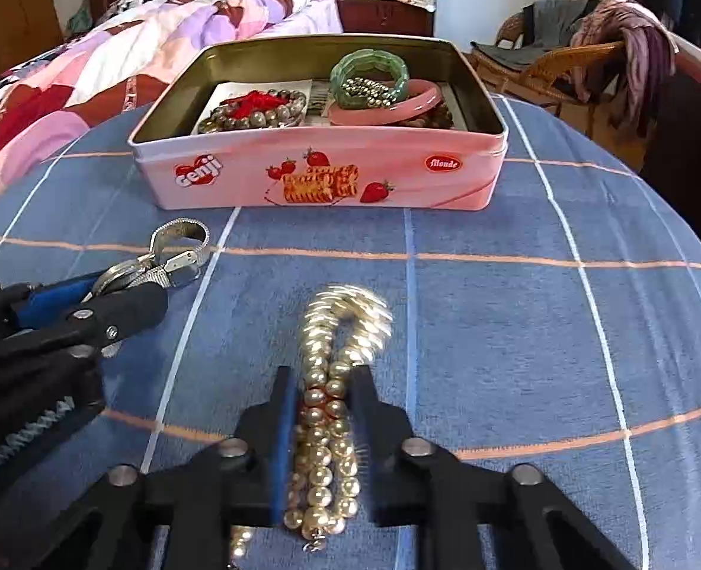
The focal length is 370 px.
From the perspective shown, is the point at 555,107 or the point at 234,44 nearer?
the point at 234,44

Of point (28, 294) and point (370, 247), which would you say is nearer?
point (28, 294)

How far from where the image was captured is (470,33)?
5.857 ft

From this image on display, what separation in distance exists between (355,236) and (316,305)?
0.049 meters

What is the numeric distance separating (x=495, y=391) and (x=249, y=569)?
106 millimetres

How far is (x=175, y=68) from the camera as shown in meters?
0.558

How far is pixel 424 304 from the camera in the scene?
150 millimetres

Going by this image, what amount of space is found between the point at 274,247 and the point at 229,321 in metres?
0.044

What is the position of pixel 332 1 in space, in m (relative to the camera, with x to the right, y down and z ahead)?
(-0.060, -1.460, 1.460)

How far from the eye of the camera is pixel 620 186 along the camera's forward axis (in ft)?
0.649

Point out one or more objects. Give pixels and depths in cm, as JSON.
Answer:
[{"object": "open pink biscuit tin", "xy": [316, 171], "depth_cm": 17.0}, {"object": "blue checked bench", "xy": [552, 319], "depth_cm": 14.4}]

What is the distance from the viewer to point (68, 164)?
213mm

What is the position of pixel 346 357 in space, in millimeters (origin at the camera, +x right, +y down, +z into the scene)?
(-1, 25, 125)

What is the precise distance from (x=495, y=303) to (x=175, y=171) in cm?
16.8

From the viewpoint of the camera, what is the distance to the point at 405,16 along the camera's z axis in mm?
1513

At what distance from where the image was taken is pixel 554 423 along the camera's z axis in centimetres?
11.6

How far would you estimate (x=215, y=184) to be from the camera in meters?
0.175

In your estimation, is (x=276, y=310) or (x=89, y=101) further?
(x=89, y=101)
